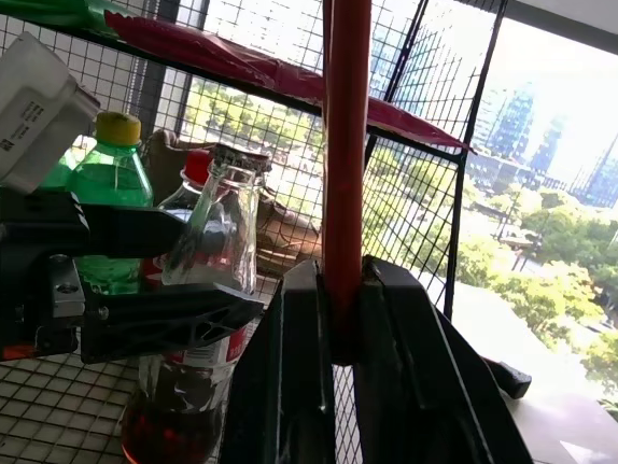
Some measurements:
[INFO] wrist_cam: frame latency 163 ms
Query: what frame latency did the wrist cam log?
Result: 163 ms
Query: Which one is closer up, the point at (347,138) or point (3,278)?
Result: The point at (347,138)
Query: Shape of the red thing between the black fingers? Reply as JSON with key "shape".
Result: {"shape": "long, straight rod"}
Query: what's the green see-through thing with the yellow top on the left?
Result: It's a green drink bottle.
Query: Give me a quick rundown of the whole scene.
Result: A black gripper is holding an upright red rod in front of a black wire mesh basket with bottles in it. More black gripper-like parts and a white device come in from the left. Bright windows behind show trees and tall city buildings.
